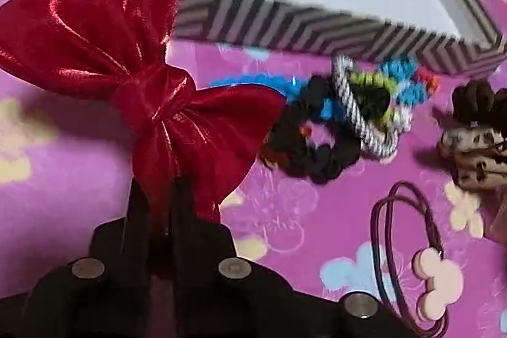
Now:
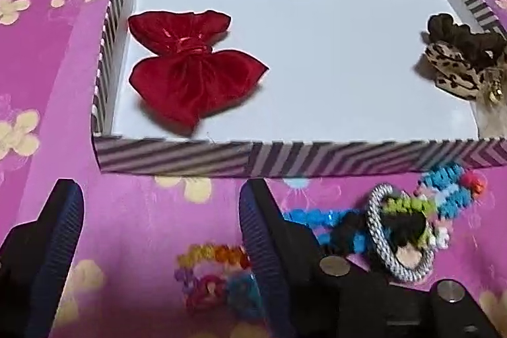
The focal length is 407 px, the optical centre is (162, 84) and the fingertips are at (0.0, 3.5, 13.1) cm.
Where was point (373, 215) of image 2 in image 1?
[340, 78]
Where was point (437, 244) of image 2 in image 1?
[401, 123]
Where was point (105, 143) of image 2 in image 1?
out of view
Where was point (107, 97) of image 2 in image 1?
out of view
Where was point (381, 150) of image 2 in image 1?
[337, 21]
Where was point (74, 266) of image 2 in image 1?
[24, 116]
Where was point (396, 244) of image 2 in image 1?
[363, 114]
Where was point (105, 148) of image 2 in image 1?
out of view
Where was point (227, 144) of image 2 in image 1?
out of view
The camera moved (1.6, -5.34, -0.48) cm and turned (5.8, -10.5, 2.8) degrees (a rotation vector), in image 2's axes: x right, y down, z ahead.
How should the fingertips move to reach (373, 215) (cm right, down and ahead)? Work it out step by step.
Match in image 1: (340, 78)
Lens distortion: too large to triangulate
Estimated depth ≈ 16.8 cm
Right of the camera ≈ 10.0 cm
Down from the camera ≈ 6.2 cm
From the fingertips = (right, down, depth) - fingertips = (10.0, 6.2, 16.8) - (0.0, 3.5, 13.1) = (10.0, 2.7, 3.7) cm
If I closed now, would that point be between the fingertips? no
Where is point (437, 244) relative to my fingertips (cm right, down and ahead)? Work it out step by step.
Match in image 1: (401, 123)
Lens distortion: too large to triangulate
Estimated depth ≈ 16.7 cm
Right of the camera ≈ 14.5 cm
Down from the camera ≈ 8.5 cm
From the fingertips = (right, down, depth) - fingertips = (14.5, 8.5, 16.7) - (0.0, 3.5, 13.1) = (14.5, 5.0, 3.6) cm
If I closed now, would that point be between the fingertips? no
